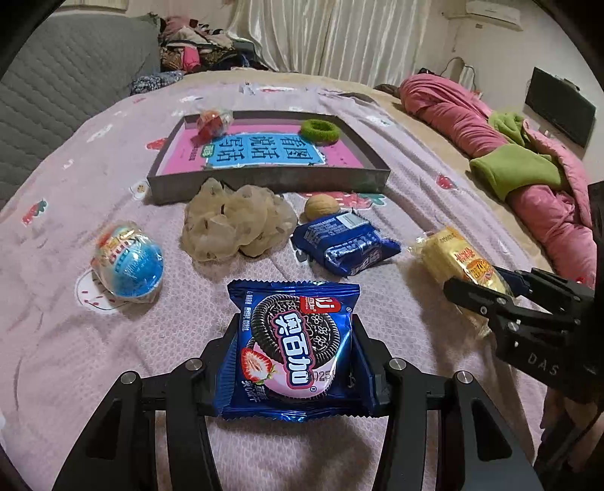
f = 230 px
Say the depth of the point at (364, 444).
about 9.9 cm

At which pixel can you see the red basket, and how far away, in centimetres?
I can't see the red basket here.

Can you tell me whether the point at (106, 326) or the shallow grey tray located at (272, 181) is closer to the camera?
the point at (106, 326)

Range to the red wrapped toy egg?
about 30.8 cm

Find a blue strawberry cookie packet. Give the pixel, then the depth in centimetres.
(293, 348), 9.5 cm

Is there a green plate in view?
no

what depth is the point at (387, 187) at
about 29.8 cm

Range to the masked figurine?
This image doesn't seem to have a masked figurine in it.

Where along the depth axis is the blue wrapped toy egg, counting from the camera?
about 12.2 cm

